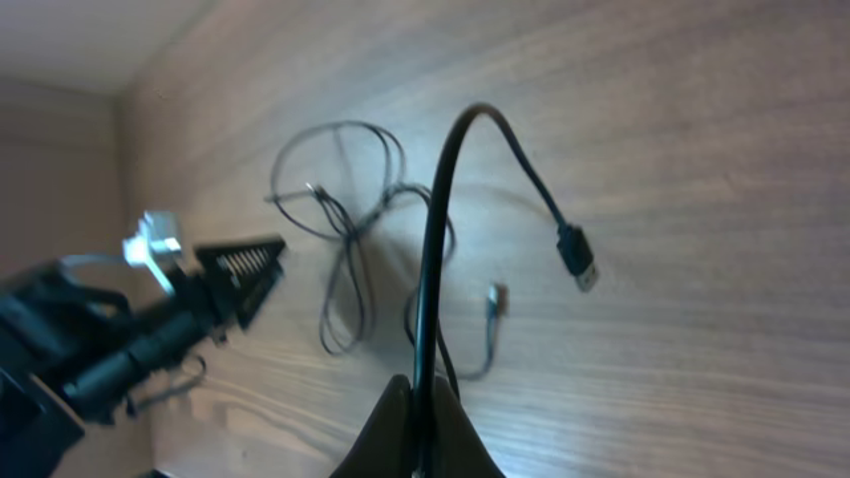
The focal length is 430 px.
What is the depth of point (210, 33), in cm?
65.1
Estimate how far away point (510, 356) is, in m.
0.377
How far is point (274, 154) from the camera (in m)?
0.569
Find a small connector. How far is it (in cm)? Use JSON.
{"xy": [574, 247], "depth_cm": 33.8}
